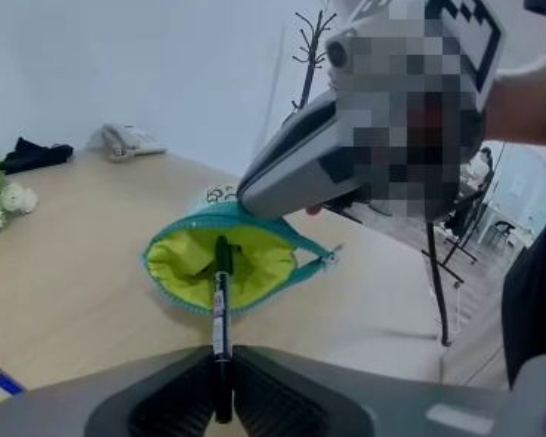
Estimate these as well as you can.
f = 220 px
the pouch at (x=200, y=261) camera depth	14.3 cm
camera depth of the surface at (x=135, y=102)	70.7 cm
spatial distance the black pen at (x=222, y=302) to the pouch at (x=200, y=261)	3.4 cm
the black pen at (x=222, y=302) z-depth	12.6 cm
